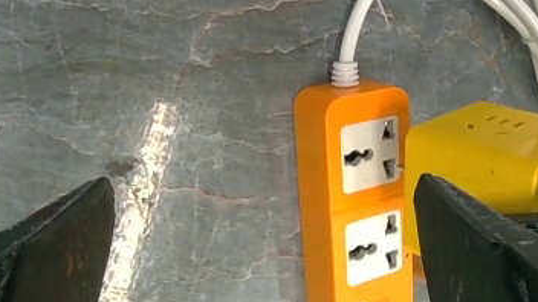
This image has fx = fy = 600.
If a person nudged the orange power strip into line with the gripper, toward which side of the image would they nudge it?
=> Left.
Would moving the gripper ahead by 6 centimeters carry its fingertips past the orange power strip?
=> No.
